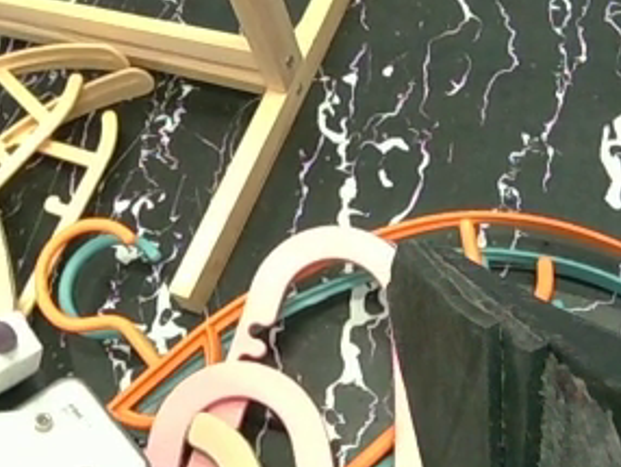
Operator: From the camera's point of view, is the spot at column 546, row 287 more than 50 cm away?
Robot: no
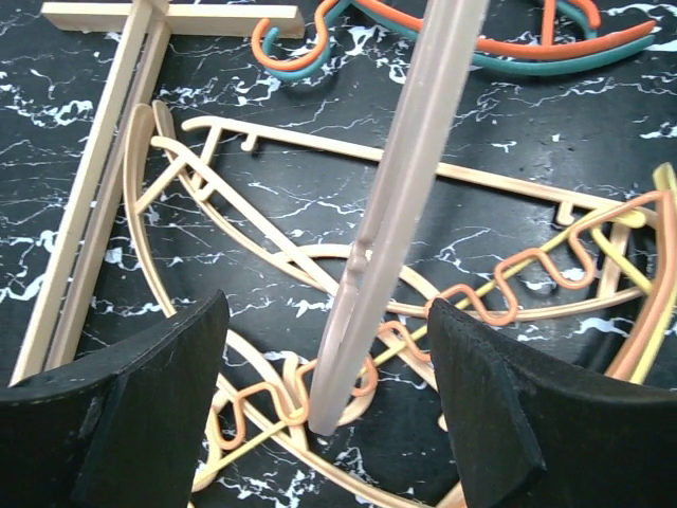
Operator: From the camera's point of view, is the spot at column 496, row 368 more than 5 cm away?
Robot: yes
